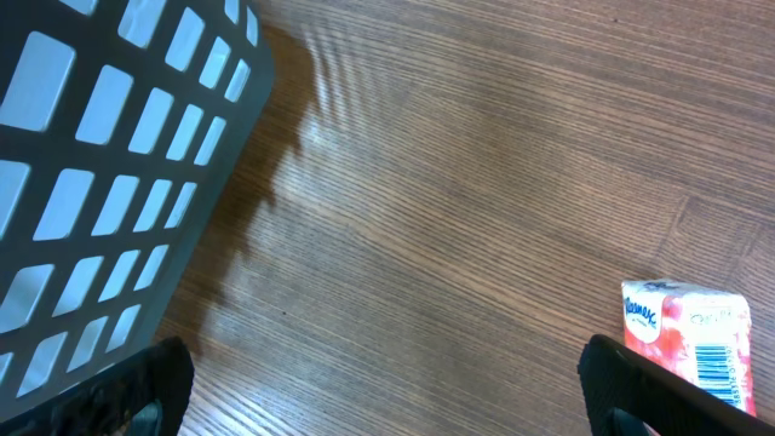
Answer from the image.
TCP to the crinkled red snack packet along tool axis ... 57 mm.
the barcode vert. offset from the gripper axis, wrist cam ... Down 55 mm.
the barcode lateral offset from the fingertips ... Right 135 mm.
end effector to the barcode axial ... 45 mm.
the crinkled red snack packet left/right from fingers ... Right 126 mm.
